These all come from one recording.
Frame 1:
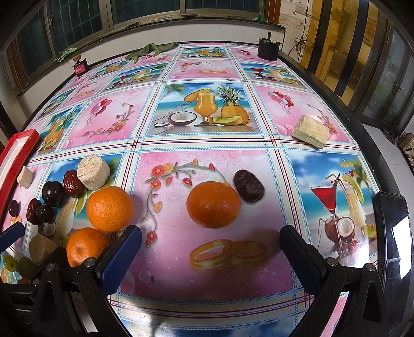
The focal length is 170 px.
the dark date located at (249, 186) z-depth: 4.6 inches
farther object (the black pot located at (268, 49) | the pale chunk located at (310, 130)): The black pot
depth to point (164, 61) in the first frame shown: 13.5 inches
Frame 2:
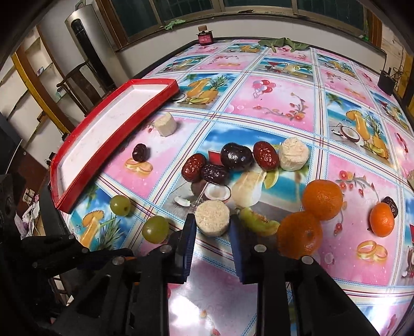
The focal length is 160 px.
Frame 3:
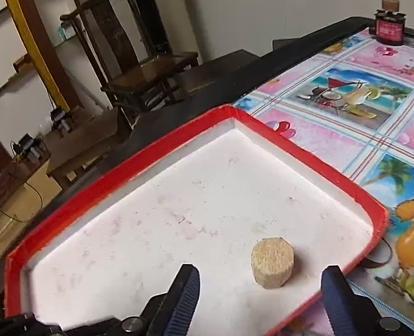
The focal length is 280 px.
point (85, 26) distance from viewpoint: 54.5 inches
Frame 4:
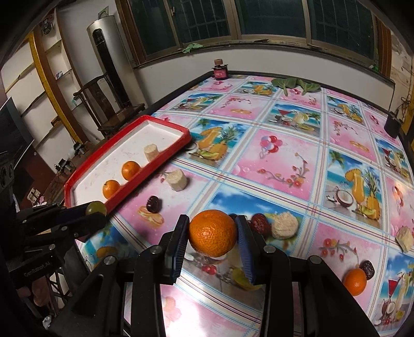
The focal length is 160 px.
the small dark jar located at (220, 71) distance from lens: 20.8 inches
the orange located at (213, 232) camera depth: 3.9 inches
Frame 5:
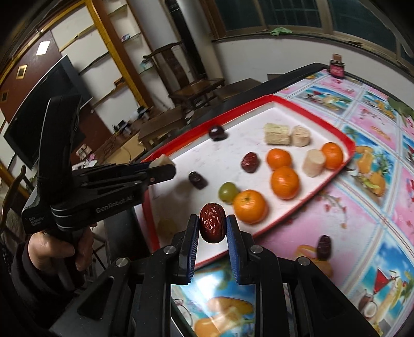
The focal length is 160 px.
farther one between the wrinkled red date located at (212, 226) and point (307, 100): Point (307, 100)
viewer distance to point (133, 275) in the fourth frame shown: 2.4 inches
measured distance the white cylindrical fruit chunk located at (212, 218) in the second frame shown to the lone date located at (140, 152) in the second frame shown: 5.1 inches
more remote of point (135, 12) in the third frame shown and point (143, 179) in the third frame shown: Point (135, 12) in the third frame shown
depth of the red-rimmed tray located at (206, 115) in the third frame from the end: 11.4 inches
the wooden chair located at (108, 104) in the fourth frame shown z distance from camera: 52.5 inches
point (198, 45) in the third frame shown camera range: 80.3 inches
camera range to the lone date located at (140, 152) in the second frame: 7.2 inches
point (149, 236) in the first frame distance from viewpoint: 4.2 inches
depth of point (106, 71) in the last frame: 47.3 inches
